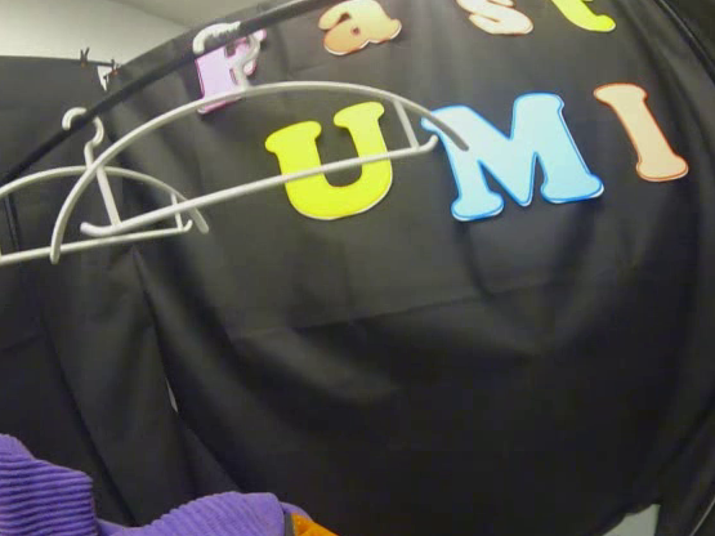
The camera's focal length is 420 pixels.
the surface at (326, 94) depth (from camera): 38.7 inches
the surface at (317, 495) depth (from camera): 34.8 inches
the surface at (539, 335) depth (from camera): 31.6 inches
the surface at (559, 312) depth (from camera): 31.3 inches
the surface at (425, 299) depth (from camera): 34.0 inches
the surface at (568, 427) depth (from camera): 31.0 inches
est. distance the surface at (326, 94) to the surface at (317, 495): 45.4 inches
